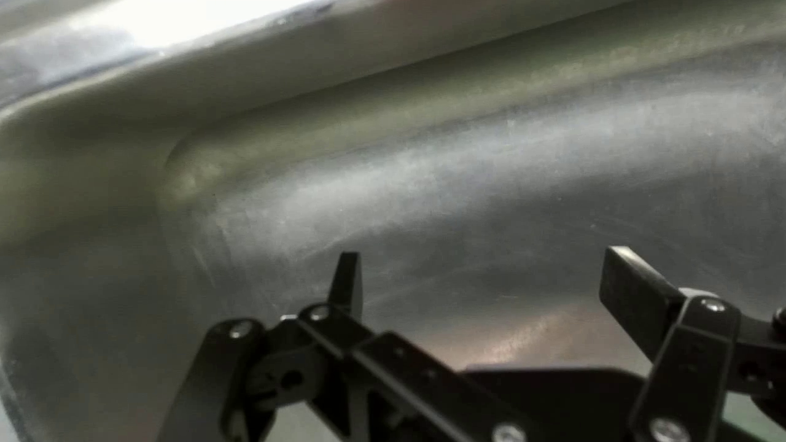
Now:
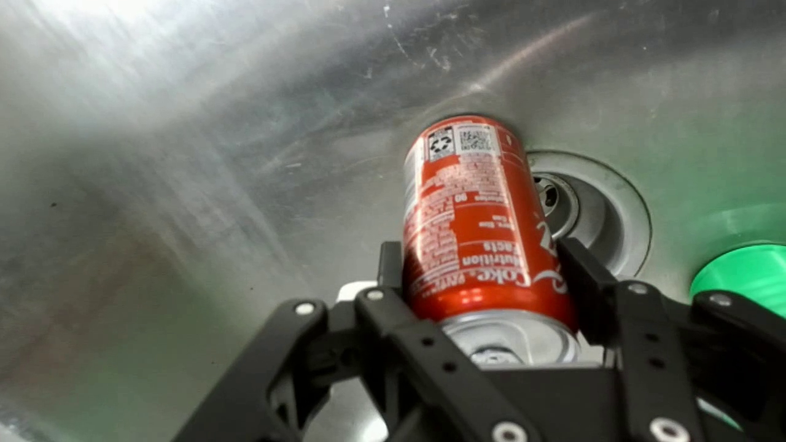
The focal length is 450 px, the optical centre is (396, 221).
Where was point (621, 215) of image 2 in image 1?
out of view
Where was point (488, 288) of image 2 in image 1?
out of view
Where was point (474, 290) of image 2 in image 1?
out of view
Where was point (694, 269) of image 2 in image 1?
out of view
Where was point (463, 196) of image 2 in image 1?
out of view
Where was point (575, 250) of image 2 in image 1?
on the gripper
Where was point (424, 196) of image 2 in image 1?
out of view
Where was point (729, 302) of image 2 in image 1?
on the gripper
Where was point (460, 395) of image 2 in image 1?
on the gripper
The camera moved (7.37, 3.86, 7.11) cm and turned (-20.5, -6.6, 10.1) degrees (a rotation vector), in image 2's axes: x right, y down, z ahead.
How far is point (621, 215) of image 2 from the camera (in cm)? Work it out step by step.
In image 1: out of view, so can't triangulate
Depth ≈ 21.6 cm
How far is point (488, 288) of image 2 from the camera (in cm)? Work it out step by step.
In image 1: out of view, so can't triangulate
Depth ≈ 12.8 cm
